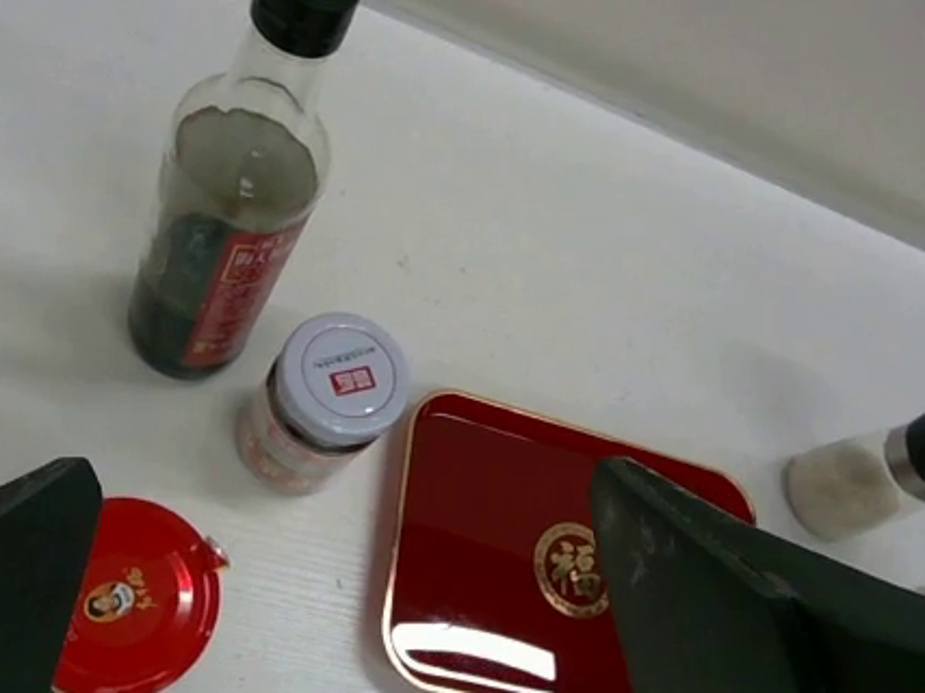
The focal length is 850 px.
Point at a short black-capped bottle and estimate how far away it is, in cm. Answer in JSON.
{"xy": [245, 161], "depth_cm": 30.4}
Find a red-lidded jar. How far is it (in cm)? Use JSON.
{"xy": [146, 616], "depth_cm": 27.5}
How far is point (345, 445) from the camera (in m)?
0.38
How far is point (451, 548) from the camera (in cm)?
46.8
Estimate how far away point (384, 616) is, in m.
0.42
